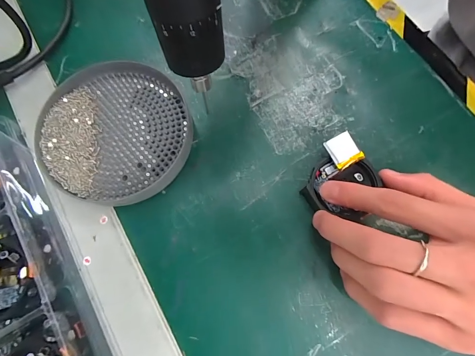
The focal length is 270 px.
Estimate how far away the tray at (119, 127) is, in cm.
20.9
